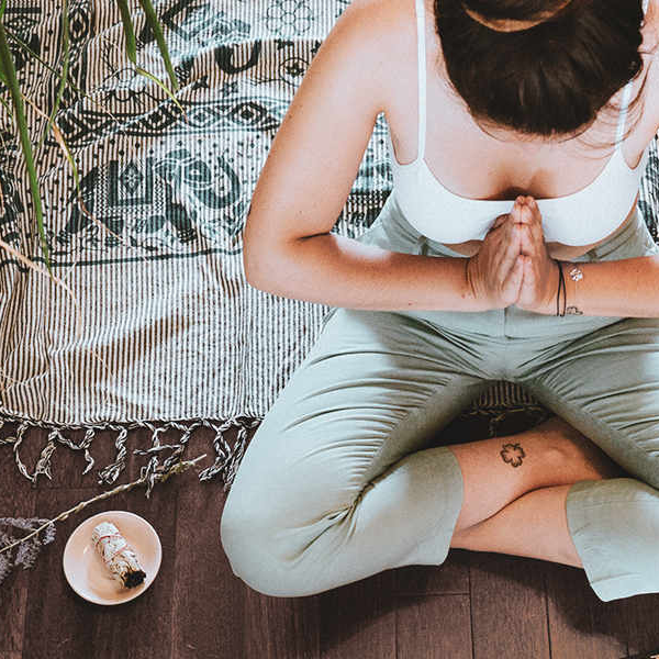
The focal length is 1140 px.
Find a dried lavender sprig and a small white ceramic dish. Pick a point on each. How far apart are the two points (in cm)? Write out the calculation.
Dried lavender sprig: at (60, 517), depth ≈ 138.1 cm
Small white ceramic dish: at (93, 565), depth ≈ 136.0 cm
Gap across the image ≈ 7.1 cm
Depth gap = 138.1 - 136.0 = 2.1 cm
Straight-line distance = √(gap across the image² + depth gap²) = √(7.1² + 2.1²) = 7.4 cm
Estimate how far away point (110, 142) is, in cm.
153.3
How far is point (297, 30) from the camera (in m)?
1.61
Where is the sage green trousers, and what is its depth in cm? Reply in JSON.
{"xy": [581, 372], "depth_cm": 129.3}
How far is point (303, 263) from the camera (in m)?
1.18
